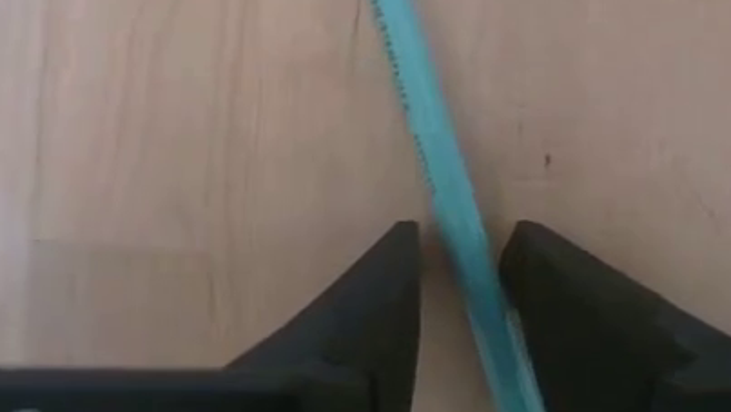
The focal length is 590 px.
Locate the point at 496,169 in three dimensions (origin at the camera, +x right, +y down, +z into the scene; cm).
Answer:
(2.4, -0.7, 10.7)

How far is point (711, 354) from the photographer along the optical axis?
60 millimetres

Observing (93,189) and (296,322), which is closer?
(296,322)

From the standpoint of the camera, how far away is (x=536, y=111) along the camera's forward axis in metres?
0.10

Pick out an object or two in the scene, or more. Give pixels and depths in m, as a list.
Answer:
- light-blue pencil (412,98): 0.104 m

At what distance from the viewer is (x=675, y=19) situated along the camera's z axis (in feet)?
0.33

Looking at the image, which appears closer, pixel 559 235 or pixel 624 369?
pixel 624 369

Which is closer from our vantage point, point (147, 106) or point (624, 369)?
point (624, 369)

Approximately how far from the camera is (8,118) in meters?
0.11

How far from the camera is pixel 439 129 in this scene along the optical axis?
0.10 m

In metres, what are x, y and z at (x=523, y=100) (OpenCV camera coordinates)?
(0.029, -0.019, 0.105)

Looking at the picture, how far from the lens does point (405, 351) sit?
0.272 feet

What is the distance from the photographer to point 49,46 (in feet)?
0.37

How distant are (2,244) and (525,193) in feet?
0.33

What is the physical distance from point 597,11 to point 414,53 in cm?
3.4

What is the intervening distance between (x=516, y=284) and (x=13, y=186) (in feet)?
0.31

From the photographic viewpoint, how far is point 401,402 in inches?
3.21

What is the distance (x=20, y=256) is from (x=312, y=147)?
0.06 metres
